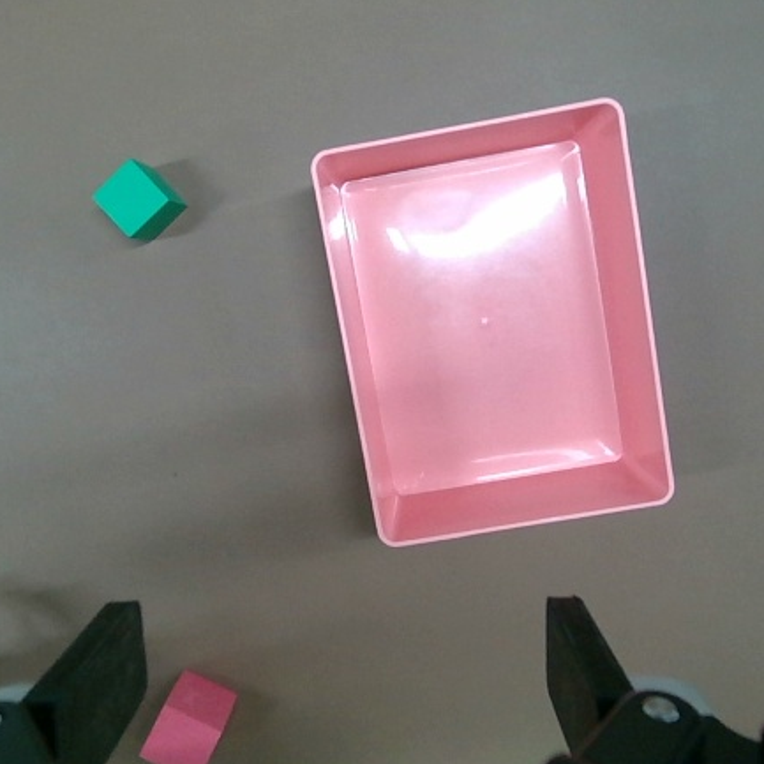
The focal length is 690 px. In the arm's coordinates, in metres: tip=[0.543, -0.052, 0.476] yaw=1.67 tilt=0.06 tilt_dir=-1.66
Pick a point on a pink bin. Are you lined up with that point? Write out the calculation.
Pink bin: at (646, 359)
Where the gripper would land: (406, 369)
Gap right in the image ≈ 0.193 m
Gap up in the image ≈ 0.018 m
Image right, in the arm's axes = (cos(yaw), sin(yaw)) = (cos(1.67), sin(1.67)) = (-0.099, 0.995)
Image up, in the arm's axes = (-sin(yaw), cos(yaw)) = (-0.995, -0.099)
Move = gap right × image right + gap up × image up = 0.193 × (-0.099, 0.995) + 0.018 × (-0.995, -0.099) = (-0.037, 0.190) m
Goal = tip + move = (0.543, -0.052) + (-0.037, 0.190) = (0.506, 0.138) m
Length of the move = √((-0.037)² + 0.190²) = 0.194 m
Lined up (within 0.02 m)? 0.194 ≥ 0.02, so no
